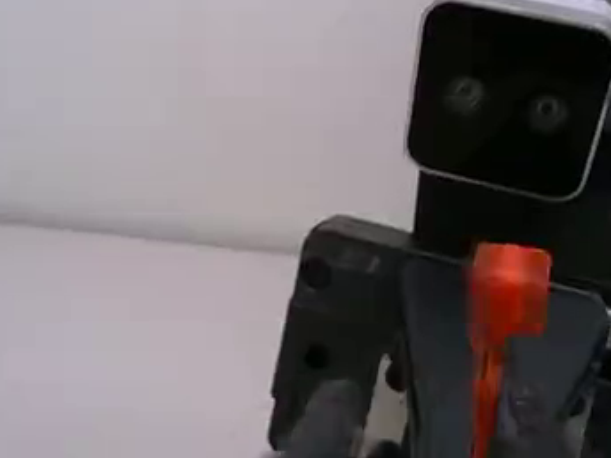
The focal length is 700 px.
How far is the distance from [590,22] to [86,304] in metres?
0.768

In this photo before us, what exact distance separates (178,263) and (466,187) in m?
0.789

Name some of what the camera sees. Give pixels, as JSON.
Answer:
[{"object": "tie", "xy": [476, 437]}]

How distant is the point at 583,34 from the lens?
0.428ft

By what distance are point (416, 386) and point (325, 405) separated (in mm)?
40

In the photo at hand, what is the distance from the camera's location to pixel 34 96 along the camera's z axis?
0.886 metres

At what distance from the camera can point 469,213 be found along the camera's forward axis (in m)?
0.170

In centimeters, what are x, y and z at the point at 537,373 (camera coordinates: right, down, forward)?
(4.3, 2.7, 12.6)

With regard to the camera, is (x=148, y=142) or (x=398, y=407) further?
(x=148, y=142)

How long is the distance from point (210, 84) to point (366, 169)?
229 mm

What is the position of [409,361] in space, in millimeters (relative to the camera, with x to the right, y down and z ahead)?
(20, 25, 131)

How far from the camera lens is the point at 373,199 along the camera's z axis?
951mm

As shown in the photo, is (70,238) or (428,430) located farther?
(70,238)

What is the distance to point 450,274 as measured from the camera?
0.153 meters

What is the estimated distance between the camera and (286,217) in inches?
37.89

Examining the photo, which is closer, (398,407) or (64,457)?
(398,407)

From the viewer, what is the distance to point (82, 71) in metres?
0.871

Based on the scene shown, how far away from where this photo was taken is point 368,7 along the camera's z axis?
830mm
